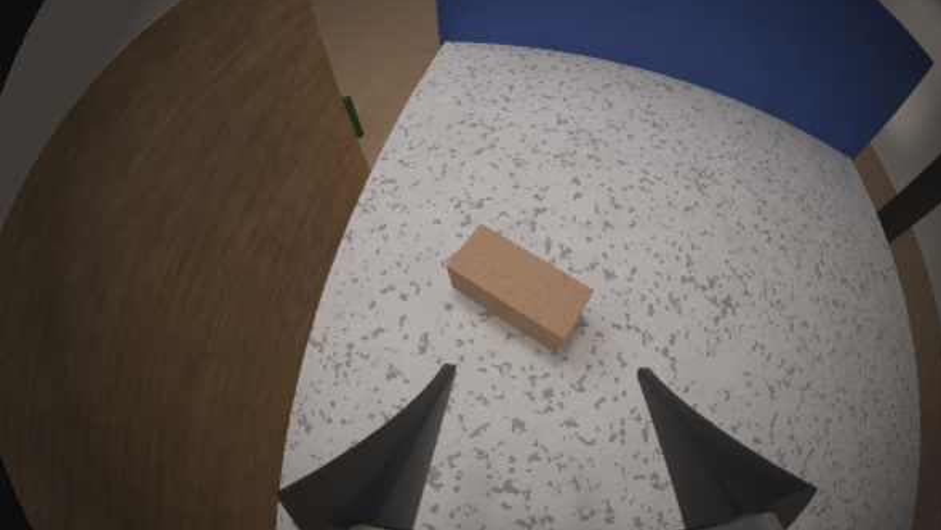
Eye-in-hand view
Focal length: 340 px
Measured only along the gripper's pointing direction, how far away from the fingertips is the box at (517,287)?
About 15.0 cm.

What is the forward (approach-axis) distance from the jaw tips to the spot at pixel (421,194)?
The spot at pixel (421,194): 27.1 cm.

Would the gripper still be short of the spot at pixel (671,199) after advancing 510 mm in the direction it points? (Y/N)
N.

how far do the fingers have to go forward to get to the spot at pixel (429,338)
Approx. 16.0 cm.

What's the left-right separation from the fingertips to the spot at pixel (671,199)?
Should be 18.0 cm to the right.

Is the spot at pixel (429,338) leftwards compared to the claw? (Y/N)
Y.

